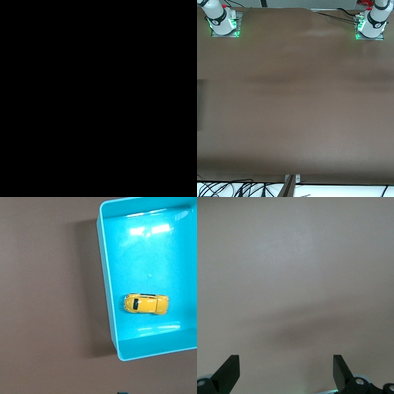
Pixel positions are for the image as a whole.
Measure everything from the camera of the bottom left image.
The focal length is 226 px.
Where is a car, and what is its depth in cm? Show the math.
Position in the image: (146, 304)
Endpoints: (124, 303), (168, 305)
Size in pixels = sqrt((168 - 124)**2 + (305 - 303)**2) = 44 px
True size ~ 10.6 cm
Distance from the camera = focal length * true size / size in pixels = 226 * 10.6 / 44 = 54.4 cm
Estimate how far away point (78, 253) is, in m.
0.537
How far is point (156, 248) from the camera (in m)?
0.544
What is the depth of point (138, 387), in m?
0.608
